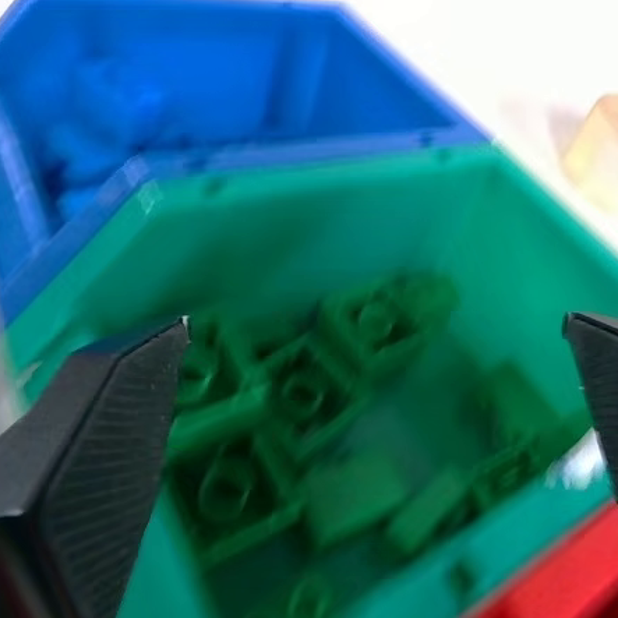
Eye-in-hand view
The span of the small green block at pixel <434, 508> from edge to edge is 12 mm.
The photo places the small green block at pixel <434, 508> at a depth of 173 mm.
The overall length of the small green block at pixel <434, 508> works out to 33 mm.
